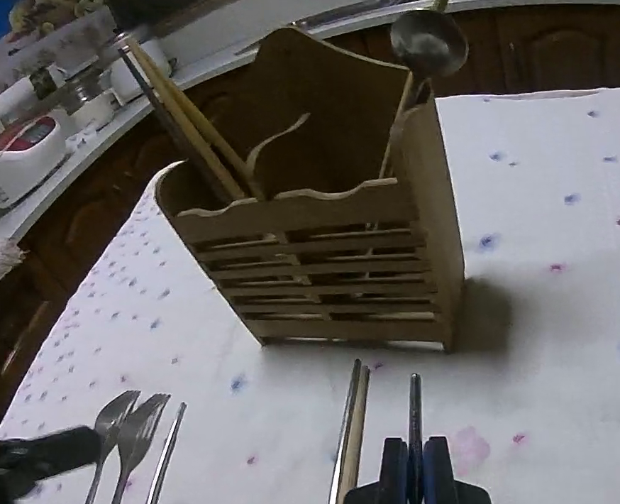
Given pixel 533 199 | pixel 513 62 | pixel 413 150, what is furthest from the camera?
pixel 513 62

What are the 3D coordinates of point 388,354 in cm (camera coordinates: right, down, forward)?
(4.7, 6.2, 25.5)

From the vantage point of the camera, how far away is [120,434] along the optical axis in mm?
299

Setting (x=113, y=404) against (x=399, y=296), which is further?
(x=113, y=404)

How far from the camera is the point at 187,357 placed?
0.332 m

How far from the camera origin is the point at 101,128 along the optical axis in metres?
1.444

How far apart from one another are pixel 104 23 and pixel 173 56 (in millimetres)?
508

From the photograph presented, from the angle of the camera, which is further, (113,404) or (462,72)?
(462,72)

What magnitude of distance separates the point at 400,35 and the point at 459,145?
10.36 inches

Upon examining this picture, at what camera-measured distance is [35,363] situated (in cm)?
45.7

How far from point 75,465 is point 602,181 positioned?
16.31 inches

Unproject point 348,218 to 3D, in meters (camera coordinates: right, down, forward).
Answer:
(0.017, -0.015, 0.201)

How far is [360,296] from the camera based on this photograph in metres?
0.240

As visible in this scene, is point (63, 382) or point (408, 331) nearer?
point (408, 331)

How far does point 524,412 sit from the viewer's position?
190mm

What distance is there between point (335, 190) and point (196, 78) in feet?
4.261

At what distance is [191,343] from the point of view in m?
0.344

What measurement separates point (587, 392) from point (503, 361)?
51 millimetres

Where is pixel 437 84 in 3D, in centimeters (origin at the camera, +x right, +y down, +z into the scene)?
(32.9, -48.2, 113.3)

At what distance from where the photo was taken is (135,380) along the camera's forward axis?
1.117 feet

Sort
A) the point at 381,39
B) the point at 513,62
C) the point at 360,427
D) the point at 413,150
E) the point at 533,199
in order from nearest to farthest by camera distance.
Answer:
the point at 413,150, the point at 360,427, the point at 533,199, the point at 513,62, the point at 381,39

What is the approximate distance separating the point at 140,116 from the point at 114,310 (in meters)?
1.073

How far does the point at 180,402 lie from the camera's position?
0.978 feet
